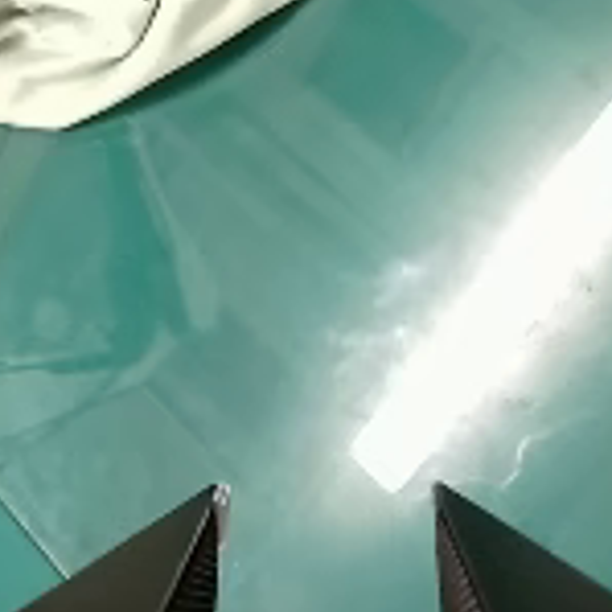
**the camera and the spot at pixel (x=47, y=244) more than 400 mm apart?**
yes

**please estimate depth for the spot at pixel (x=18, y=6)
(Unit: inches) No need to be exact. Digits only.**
20

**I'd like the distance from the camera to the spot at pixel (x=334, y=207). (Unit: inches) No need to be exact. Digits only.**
18

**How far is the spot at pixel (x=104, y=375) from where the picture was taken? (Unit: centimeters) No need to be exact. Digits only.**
52

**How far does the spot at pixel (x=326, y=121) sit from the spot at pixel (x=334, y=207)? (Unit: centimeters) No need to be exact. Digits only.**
4

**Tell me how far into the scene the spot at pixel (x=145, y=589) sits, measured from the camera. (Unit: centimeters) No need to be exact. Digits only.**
12

